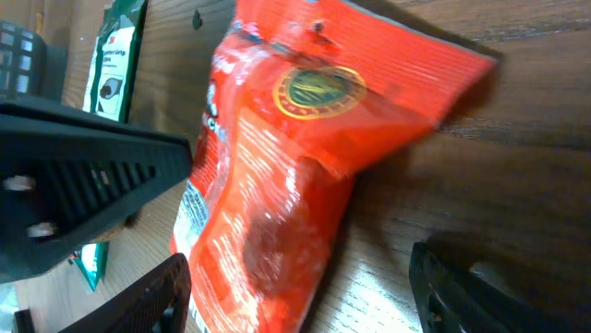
Question: To push the white barcode label at 191,216 away from the gripper, which side of it should your hand go on, right or left, as seen from the camera? Format: JSON
Answer: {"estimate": "right"}

Question: When the white barcode label at 191,216 is dragged toward the photo's centre, which side of it trails, right or left? Format: JSON
Answer: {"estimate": "left"}

Question: Switching sharp focus from the green pack at 114,64 to the white barcode label at 191,216, should the focus distance move farther or nearer? Format: JSON
Answer: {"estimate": "nearer"}

Question: If each object's y is its pixel distance from the top edge of the image, which is nearer zero, the white barcode label at 191,216 or the green pack at 114,64? Format: JSON
Answer: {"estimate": "the green pack"}

Question: If this image were shown on a transparent display and viewed from its back, is the green pack at 114,64 to the left or right of the red snack packet at 335,84? Format: JSON
Answer: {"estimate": "right"}

Question: From the camera's view, is the claim 'the red snack packet at 335,84 is not left of the green pack at 114,64' mistaken? Format: JSON
Answer: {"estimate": "no"}

